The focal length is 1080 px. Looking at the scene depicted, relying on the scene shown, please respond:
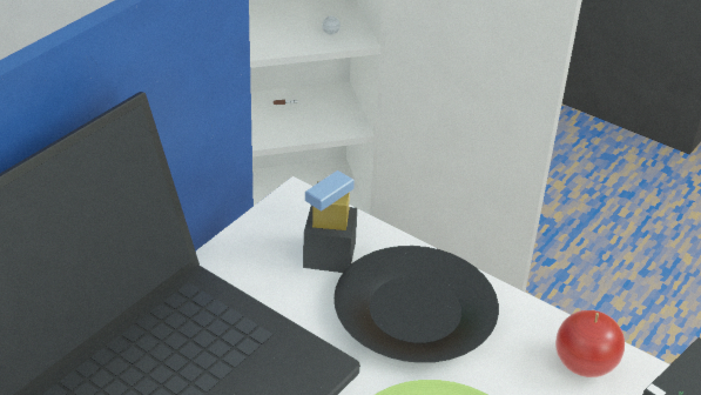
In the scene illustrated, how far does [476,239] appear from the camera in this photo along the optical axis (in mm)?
2375

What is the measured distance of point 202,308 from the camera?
1055 mm

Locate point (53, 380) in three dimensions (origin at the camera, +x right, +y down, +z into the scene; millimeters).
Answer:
(-269, 166, 978)

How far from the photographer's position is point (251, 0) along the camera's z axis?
7.970 feet

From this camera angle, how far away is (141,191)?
1028 millimetres

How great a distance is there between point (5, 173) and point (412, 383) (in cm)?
40.4

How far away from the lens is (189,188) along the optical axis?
1.207 meters

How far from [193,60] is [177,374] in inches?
12.97

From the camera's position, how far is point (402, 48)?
7.471ft

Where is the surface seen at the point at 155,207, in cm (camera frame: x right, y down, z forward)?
(-18.9, 1.0, 104.5)

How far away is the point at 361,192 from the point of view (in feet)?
8.763

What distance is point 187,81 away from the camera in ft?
3.687

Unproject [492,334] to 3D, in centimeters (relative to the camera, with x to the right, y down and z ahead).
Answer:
(13.8, 13.3, 106.1)

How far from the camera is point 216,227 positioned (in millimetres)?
1286
